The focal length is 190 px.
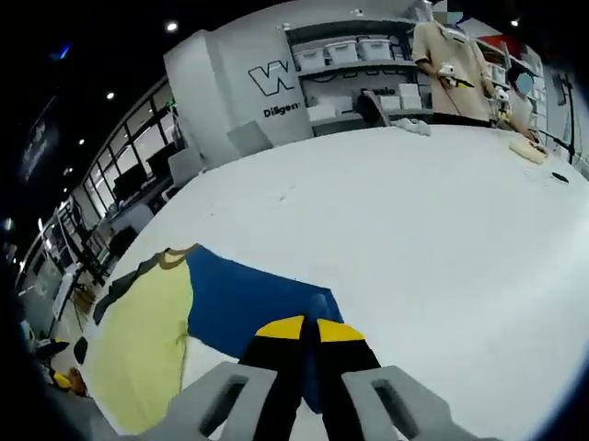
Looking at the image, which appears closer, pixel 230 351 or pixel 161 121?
pixel 230 351

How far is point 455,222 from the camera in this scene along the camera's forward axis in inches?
9.58

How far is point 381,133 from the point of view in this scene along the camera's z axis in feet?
2.352

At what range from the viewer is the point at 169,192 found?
185.0cm

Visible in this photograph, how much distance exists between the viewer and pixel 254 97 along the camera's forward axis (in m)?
2.039

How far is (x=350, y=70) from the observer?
1.760m

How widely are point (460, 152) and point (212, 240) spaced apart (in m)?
0.750

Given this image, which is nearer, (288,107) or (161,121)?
(288,107)

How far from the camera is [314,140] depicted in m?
0.861

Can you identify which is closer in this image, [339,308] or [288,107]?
[339,308]

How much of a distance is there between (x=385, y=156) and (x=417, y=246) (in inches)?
14.38

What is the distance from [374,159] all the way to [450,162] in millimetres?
226

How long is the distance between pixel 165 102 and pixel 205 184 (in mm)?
3291

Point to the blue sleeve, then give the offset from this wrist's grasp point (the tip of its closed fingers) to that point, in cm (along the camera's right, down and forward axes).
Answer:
(245, 299), offset (-9.3, 3.8, 11.6)

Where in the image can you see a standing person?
(451, 64)

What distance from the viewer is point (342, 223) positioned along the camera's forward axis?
1.046 ft

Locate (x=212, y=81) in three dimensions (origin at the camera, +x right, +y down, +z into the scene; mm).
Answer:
(-1149, -1836, 1649)

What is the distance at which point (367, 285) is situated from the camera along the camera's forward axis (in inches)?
8.55

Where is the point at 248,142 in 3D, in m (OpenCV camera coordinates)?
(-0.588, -0.909, 1.809)
